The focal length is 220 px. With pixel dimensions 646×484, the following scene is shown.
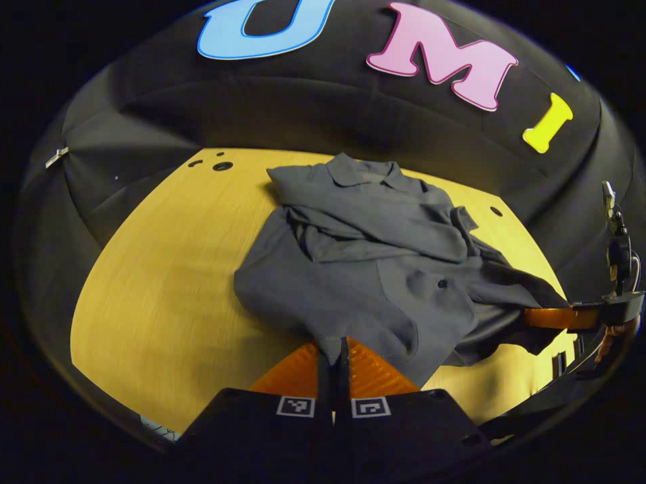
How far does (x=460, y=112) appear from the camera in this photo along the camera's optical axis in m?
0.356

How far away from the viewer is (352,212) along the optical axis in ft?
1.050

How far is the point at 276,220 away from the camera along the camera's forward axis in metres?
0.325

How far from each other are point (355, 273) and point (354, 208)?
0.115 m

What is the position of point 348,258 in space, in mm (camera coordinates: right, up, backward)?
(35, -26, -292)

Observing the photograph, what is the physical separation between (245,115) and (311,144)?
0.207m

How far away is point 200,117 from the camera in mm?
429

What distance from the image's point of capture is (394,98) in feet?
1.206

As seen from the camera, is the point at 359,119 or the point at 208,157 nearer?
the point at 359,119

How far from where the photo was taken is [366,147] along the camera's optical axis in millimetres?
526

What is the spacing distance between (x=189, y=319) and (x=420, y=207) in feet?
1.466

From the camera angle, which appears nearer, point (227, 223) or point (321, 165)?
point (227, 223)

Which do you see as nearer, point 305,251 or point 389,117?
point 305,251

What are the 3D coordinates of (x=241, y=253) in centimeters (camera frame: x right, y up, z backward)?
(-11.5, -1.8, -29.0)

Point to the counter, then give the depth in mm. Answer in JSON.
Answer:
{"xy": [174, 269], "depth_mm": 253}

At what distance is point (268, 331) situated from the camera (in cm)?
21.3

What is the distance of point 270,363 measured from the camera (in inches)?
7.30

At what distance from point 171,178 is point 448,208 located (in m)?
0.641
